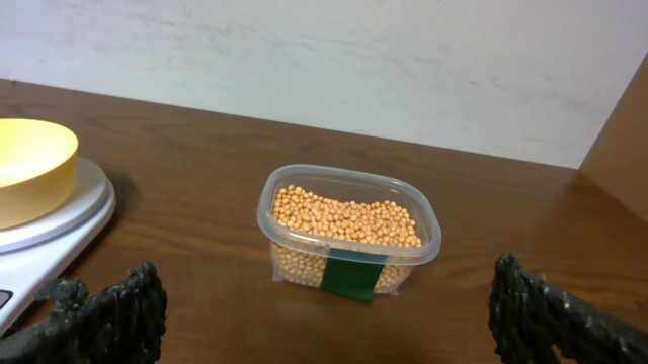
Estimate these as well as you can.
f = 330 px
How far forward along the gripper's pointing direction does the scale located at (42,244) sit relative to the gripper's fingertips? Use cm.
14.6 centimeters

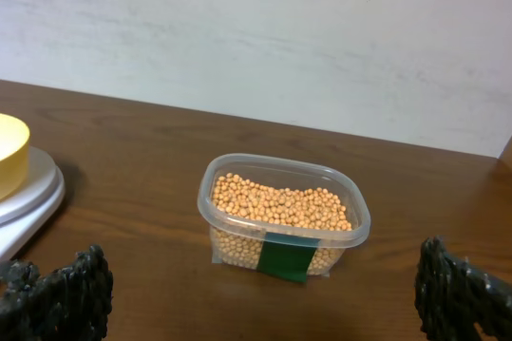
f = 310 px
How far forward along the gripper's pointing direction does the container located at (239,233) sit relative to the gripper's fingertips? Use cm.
13.5 centimeters

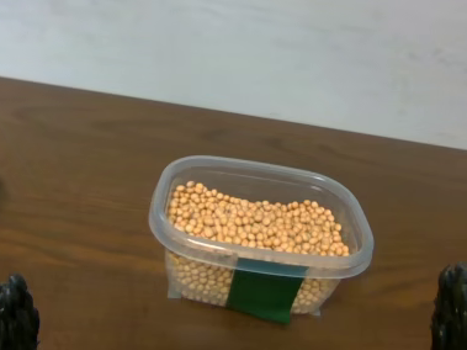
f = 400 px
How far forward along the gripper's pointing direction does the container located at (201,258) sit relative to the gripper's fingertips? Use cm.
13.3 centimeters

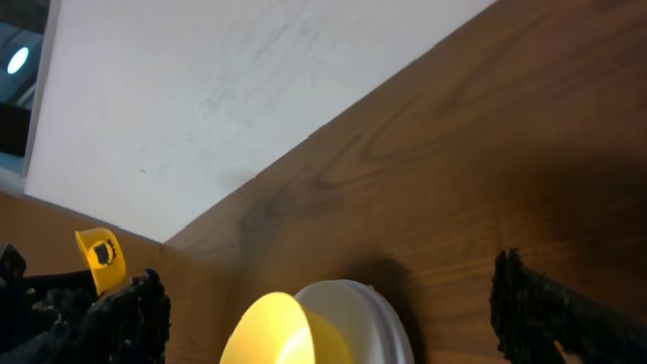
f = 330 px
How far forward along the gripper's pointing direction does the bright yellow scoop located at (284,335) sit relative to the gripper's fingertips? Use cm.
11.2 centimeters

